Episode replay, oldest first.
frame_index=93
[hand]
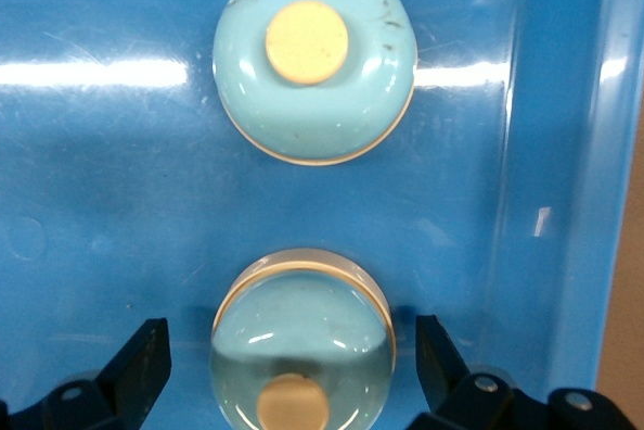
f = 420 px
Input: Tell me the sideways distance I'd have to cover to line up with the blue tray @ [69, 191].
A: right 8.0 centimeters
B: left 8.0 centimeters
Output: B
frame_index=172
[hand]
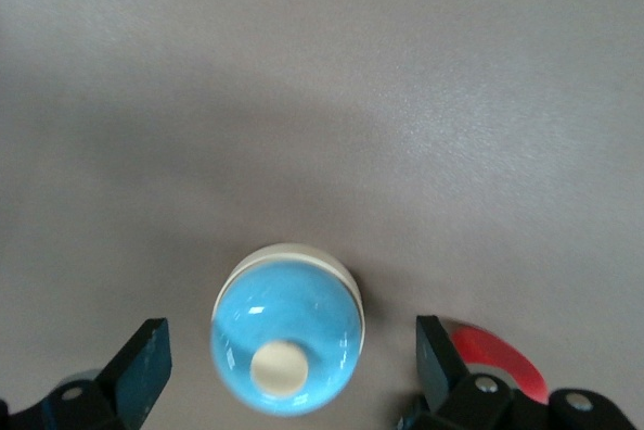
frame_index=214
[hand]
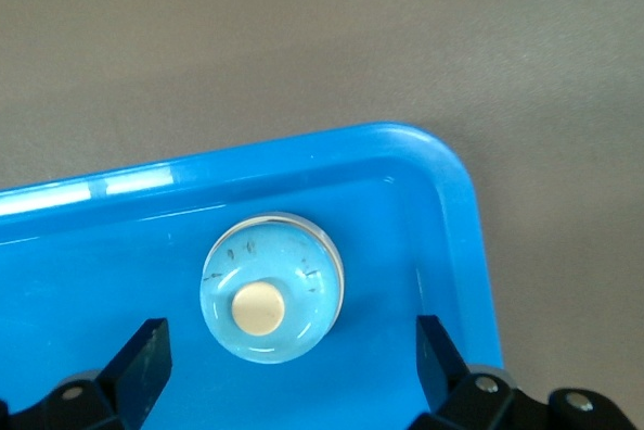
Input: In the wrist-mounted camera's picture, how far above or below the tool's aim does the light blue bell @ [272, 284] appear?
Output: Up 1.8 centimeters.
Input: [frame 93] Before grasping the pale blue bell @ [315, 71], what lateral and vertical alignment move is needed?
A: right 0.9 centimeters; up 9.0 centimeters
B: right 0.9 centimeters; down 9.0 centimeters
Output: A
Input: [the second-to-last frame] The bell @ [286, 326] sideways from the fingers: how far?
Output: Left 0.1 centimeters.
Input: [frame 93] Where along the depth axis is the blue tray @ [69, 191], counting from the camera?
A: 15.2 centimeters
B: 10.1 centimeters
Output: A
